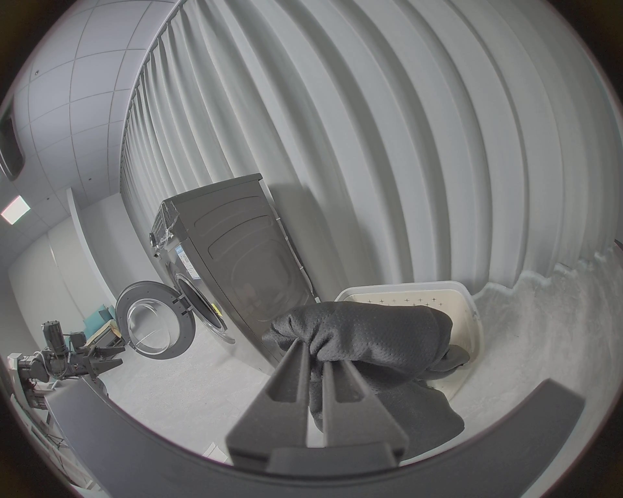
Q1. distance camera the spot at 310,222
(in millimeters) Answer in a sentence.
A1. I'd say 860 mm.

Q2. Give the range difference of the spot at 418,223 relative to the spot at 392,292. (in millimeters) Tell me briefly.
A2. By about 135 mm.

Q3. camera distance: the spot at 400,264 less than the spot at 302,220?
A3. Yes.

Q4. Estimate the distance from the camera to the spot at 160,250. (in millimeters) Answer in a sentence.
A4. I'd say 528 mm.

Q5. How far does the spot at 369,135 lie from the point of view of this shot, in millimeters? Tell me briefly.
A5. Depth: 531 mm.

